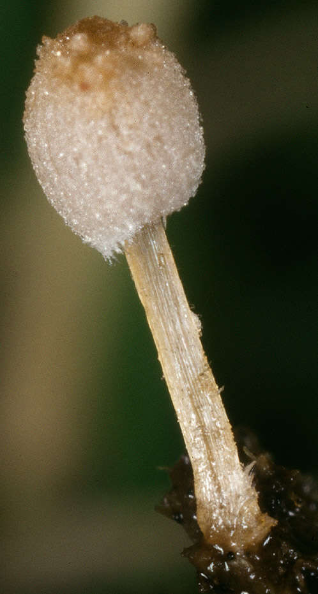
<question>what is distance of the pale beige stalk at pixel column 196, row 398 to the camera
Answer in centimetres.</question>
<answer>I'd estimate 3.1 centimetres.</answer>
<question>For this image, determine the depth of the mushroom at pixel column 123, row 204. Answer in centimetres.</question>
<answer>Its depth is about 2.8 centimetres.</answer>
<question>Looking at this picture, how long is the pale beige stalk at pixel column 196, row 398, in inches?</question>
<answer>0.4 inches end to end.</answer>
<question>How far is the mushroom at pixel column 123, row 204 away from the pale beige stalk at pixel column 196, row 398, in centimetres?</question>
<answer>Roughly 0.7 centimetres.</answer>
